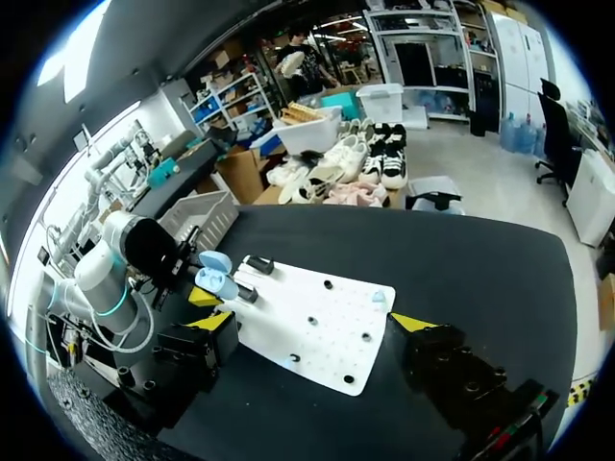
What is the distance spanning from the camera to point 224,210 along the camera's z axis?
1.638 ft

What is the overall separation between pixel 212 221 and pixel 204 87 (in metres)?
5.191

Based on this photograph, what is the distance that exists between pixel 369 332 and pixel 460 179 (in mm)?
1785

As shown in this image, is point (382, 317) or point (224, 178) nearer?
point (382, 317)

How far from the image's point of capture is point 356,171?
2.865 feet

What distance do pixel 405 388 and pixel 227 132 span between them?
4.518 meters

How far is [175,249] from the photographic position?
0.240m

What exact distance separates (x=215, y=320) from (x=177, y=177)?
1.870 meters

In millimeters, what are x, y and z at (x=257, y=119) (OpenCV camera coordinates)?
(-997, -2218, 3125)

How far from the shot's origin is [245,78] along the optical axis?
2475mm

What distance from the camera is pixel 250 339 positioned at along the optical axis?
28.6 centimetres

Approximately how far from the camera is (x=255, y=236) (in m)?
0.462

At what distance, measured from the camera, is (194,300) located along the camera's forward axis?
0.649ft

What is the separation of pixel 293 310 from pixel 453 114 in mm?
3129

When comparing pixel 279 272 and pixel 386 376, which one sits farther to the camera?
pixel 279 272

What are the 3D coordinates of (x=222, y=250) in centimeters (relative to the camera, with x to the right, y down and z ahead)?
(-22.4, 2.3, 47.3)

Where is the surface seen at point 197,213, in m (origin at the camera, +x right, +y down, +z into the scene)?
(-0.421, -0.101, 0.659)

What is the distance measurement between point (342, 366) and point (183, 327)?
0.712 feet

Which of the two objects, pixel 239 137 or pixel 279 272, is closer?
pixel 279 272

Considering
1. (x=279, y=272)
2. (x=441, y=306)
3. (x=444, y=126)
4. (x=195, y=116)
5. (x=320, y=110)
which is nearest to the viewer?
(x=441, y=306)

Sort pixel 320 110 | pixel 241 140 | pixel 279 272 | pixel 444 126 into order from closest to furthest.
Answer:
pixel 279 272, pixel 320 110, pixel 444 126, pixel 241 140

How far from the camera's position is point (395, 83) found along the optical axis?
199.8 cm

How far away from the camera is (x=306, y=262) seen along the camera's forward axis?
1.186ft
